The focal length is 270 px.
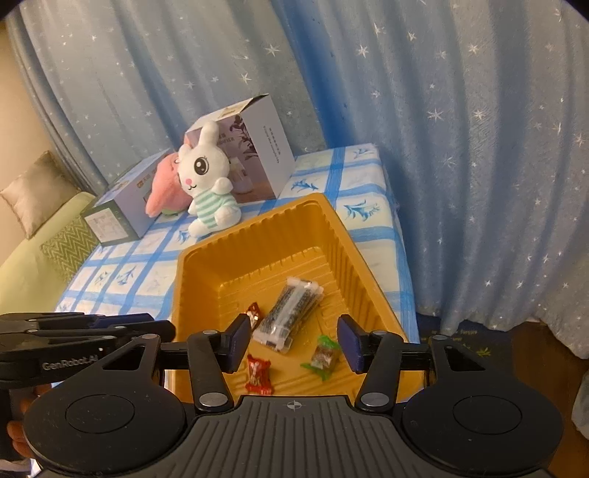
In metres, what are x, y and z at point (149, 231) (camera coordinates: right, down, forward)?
(-0.362, -0.059, 0.628)

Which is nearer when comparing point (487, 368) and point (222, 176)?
point (487, 368)

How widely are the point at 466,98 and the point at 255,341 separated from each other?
21.29 inches

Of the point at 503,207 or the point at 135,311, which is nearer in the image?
the point at 135,311

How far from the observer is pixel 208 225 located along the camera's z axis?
0.479 m

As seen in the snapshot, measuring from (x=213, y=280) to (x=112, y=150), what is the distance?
1165 mm

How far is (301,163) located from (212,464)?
62.3 centimetres

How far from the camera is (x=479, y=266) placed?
651mm

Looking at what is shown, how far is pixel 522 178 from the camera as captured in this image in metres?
0.453

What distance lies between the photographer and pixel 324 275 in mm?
342

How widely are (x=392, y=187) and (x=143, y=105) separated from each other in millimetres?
837

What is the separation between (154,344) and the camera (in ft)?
0.264

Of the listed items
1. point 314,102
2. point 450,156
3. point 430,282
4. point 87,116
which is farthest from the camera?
point 87,116

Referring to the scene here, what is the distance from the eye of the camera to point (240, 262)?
379 millimetres

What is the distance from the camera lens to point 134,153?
3.236 ft

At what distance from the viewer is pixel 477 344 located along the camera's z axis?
83.8 cm

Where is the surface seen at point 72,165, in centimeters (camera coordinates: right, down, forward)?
(-132.5, -53.6, 119.7)

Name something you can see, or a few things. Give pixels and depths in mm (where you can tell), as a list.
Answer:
- green-wrapped candy (324, 355): 252 mm
- pink plush (165, 191): 558 mm
- brown-red candy (254, 311)
- starred blue curtain (478, 146): 422 mm
- gold plastic tray (191, 265): 362 mm
- white rabbit plush (207, 183): 438 mm
